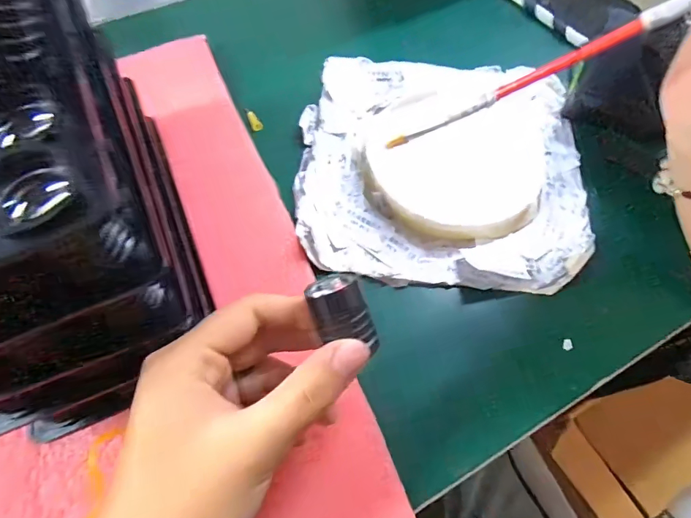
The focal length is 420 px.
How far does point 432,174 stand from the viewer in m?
0.28

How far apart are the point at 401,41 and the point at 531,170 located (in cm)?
26.3

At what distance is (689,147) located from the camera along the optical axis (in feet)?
0.60

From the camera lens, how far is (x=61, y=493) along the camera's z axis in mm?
202

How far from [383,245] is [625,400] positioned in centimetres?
60.4

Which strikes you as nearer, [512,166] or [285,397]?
[285,397]

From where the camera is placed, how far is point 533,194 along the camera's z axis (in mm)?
285

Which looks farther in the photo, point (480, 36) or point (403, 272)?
point (480, 36)

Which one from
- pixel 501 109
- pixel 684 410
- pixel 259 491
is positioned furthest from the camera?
pixel 684 410

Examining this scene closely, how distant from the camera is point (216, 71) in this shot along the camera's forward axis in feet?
1.07

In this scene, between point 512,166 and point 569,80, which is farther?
point 569,80

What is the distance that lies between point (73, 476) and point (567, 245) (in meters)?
0.30

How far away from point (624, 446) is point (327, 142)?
0.67 meters

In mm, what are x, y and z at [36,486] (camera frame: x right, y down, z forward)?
(-145, 107, 204)

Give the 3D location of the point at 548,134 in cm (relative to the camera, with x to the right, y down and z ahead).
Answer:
(15.5, -9.5, 31.1)

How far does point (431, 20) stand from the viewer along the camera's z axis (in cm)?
44.7

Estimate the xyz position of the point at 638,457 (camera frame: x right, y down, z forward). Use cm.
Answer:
(45.2, 30.6, 62.8)

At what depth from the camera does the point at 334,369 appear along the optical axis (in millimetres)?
157

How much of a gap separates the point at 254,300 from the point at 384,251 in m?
0.11

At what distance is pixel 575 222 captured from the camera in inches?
10.87

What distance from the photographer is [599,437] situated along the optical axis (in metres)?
0.65

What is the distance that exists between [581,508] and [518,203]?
0.44 metres

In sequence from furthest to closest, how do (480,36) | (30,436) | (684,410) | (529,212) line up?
1. (684,410)
2. (480,36)
3. (529,212)
4. (30,436)
